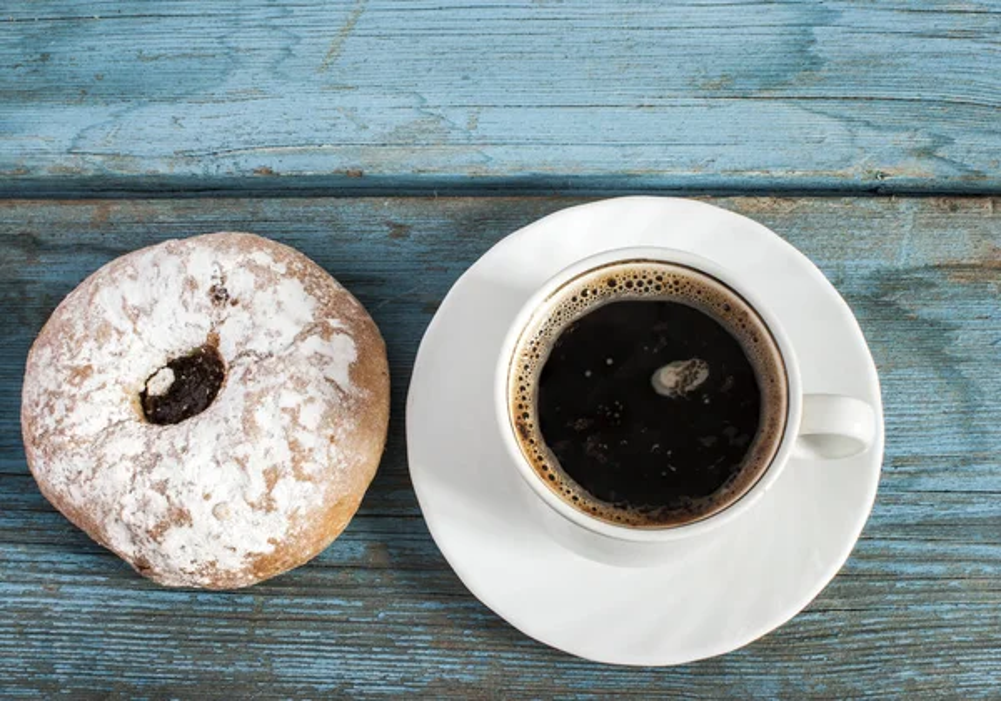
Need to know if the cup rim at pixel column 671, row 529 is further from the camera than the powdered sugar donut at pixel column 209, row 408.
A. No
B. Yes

A

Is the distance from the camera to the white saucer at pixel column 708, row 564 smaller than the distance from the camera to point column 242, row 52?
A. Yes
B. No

A

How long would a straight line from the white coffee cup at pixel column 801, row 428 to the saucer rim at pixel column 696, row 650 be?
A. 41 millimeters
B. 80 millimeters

B

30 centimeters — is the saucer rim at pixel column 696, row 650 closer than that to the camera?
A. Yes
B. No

B

